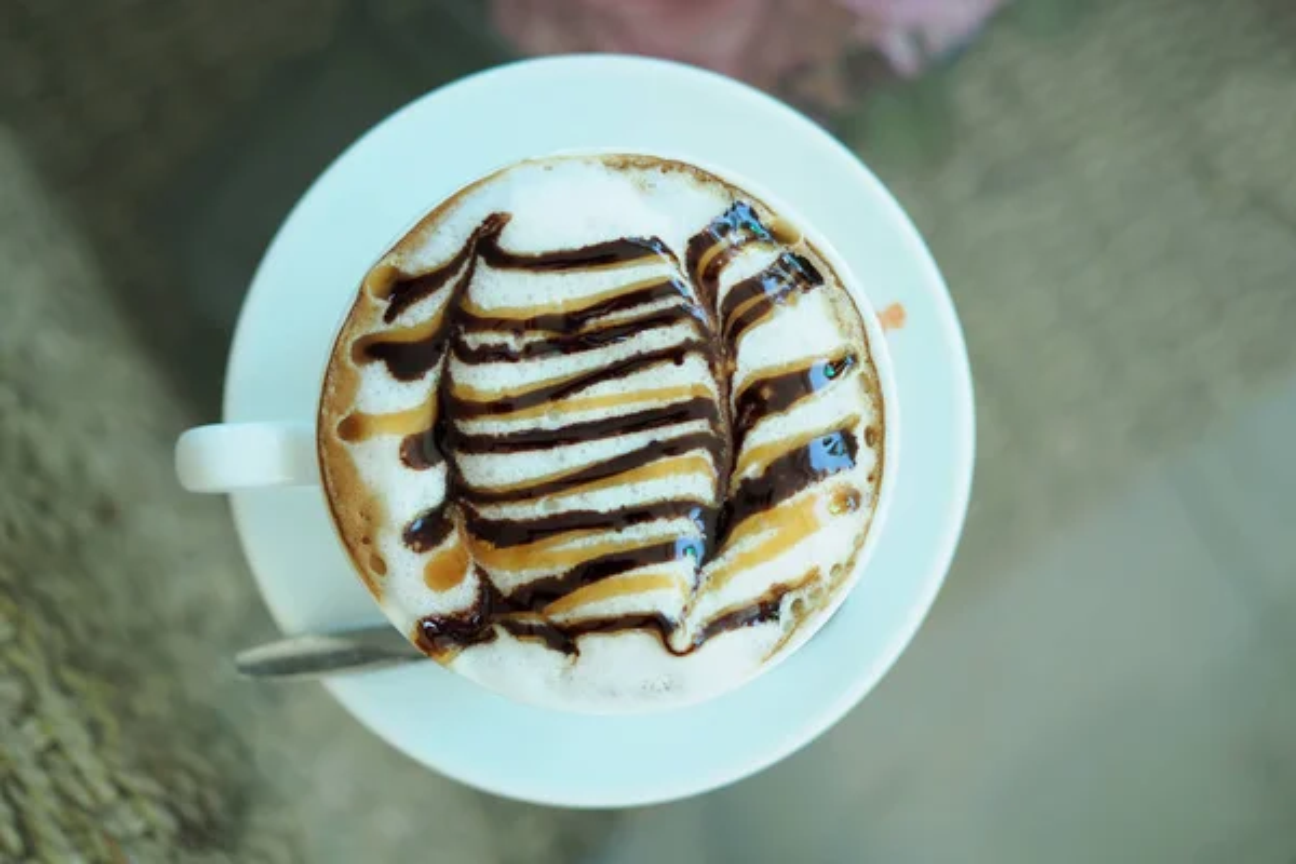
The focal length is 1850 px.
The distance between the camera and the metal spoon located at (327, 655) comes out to 369 millimetres.
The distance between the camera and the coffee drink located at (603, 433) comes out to 324 millimetres.
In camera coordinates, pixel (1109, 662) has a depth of 474 millimetres.
